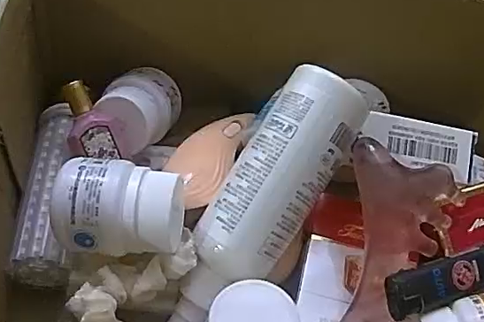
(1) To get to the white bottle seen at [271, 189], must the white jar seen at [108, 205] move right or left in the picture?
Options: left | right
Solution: right
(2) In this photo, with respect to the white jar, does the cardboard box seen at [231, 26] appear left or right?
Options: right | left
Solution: right
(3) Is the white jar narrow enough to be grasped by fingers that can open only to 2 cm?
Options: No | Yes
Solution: No
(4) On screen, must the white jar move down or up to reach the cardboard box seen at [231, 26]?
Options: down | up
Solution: up
